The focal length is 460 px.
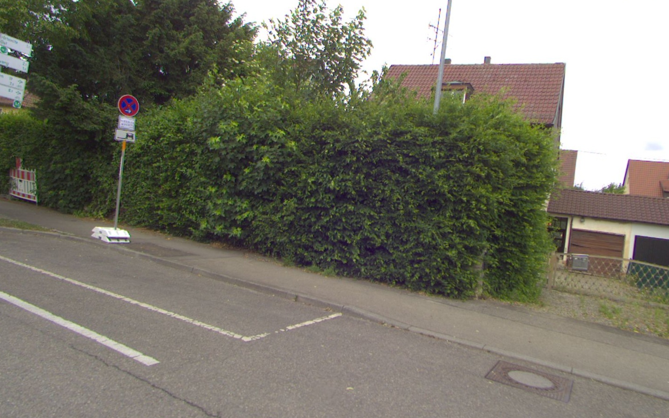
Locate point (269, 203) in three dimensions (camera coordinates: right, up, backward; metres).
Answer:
(-1.37, 0.12, -9.92)

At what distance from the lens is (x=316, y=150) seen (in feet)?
30.0

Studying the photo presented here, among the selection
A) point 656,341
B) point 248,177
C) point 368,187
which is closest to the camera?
point 656,341

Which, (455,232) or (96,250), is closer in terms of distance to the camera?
(455,232)

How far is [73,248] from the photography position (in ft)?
29.7

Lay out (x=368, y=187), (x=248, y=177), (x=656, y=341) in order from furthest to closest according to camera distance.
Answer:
(x=248, y=177), (x=368, y=187), (x=656, y=341)

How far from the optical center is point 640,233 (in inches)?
854

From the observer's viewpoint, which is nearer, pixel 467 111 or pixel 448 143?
pixel 448 143

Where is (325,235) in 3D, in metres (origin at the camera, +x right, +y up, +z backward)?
(-0.16, -0.50, -9.21)

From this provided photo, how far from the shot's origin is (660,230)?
21.3 meters

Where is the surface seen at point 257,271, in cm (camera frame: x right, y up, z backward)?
(-138, -109, -840)

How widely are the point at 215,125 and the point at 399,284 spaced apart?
17.5ft

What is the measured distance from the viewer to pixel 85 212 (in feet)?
45.8

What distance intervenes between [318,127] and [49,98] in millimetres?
7265

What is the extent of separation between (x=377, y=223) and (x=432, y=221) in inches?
41.9

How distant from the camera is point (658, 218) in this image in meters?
21.6

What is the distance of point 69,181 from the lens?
13814 mm

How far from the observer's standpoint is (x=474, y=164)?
772cm

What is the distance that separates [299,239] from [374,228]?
1670 millimetres

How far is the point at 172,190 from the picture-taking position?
462 inches

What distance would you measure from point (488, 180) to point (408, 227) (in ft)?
5.34

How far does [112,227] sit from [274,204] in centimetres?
519

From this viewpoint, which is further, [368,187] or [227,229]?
[227,229]
